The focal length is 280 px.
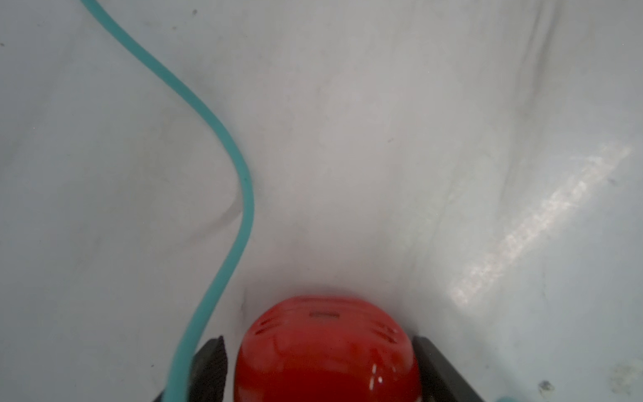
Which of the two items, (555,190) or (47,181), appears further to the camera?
(47,181)

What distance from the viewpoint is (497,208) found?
8.8 cm

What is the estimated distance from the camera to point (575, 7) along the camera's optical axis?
0.077 metres

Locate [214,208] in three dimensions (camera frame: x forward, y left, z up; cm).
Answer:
(9.9, 3.8, -0.3)

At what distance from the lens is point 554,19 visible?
78mm

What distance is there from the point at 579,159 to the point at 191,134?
4.78 inches

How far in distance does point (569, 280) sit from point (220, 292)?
11.6 centimetres

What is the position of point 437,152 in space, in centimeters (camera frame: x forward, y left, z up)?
(8.7, -3.6, 1.4)

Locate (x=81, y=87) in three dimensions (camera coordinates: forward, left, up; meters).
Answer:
(0.098, 0.085, 0.038)

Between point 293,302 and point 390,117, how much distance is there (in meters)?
0.063

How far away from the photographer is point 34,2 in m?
0.096

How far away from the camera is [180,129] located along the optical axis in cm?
9.6

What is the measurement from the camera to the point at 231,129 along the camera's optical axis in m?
0.094

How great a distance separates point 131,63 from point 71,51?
2.3cm

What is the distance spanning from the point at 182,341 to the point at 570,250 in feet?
0.449

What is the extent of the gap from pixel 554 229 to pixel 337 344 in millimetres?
73

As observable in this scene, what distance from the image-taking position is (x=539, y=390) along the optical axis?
9.4 cm

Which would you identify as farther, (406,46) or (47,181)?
(47,181)

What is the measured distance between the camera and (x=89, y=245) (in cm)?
10.7

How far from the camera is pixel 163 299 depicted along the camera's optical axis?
0.107m
